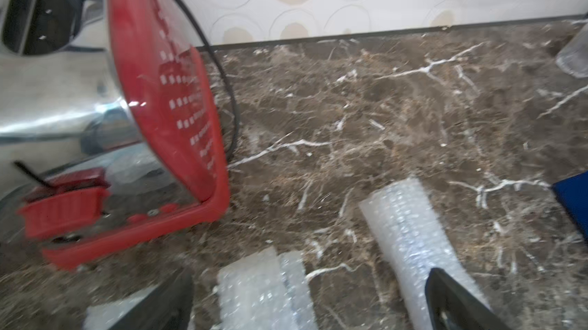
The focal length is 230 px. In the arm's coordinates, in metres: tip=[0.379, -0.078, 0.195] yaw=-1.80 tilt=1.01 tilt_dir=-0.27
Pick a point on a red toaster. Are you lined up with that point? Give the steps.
Red toaster: at (160, 85)
Spot straight below the gripper: (298, 290)
Error right in the image ≈ -0.104 m
Error up in the image ≈ 0.114 m
Image right, in the arm's axes = (cos(yaw), sin(yaw)) = (cos(-1.80), sin(-1.80)) = (-0.227, -0.974)
Image up, in the arm's axes = (-sin(yaw), cos(yaw)) = (0.974, -0.227)
Move = error right × image right + error up × image up = -0.104 × (-0.227, -0.974) + 0.114 × (0.974, -0.227) = (0.135, 0.075) m
Goal = tip + move = (0.379, -0.078) + (0.135, 0.075) = (0.514, -0.003) m
Distance to move = √(0.135² + 0.075²) = 0.154 m
Lined up (within 0.02 m)? 0.154 ≥ 0.02, so no
